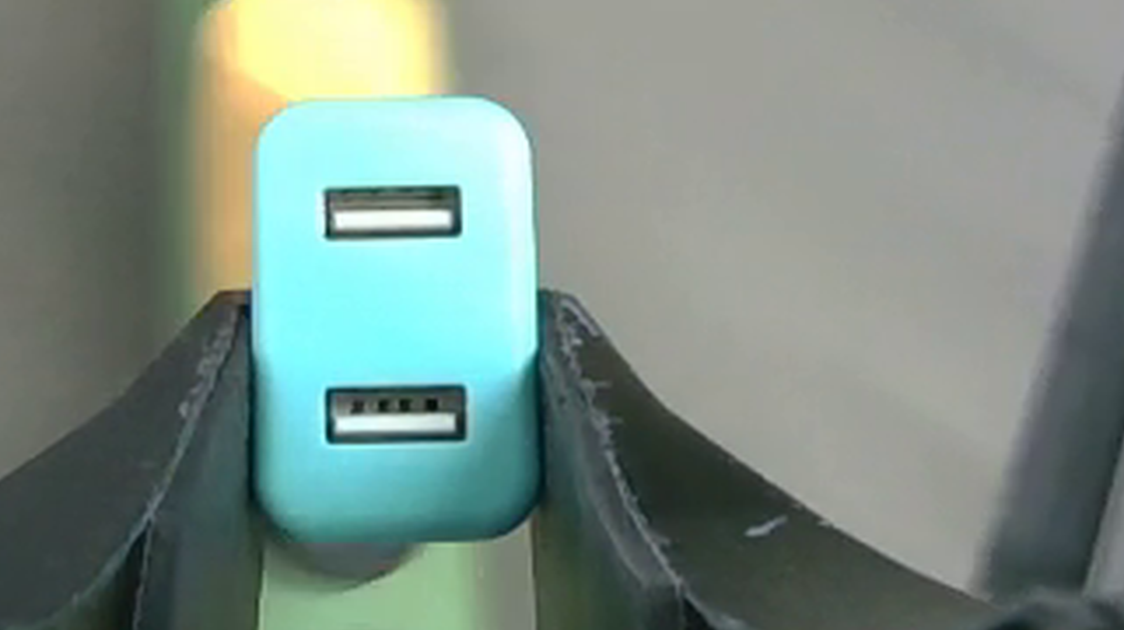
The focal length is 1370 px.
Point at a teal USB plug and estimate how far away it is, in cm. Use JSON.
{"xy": [397, 428], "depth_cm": 12.8}
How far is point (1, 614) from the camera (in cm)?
6.8
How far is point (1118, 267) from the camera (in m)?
0.316
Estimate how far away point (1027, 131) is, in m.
0.318
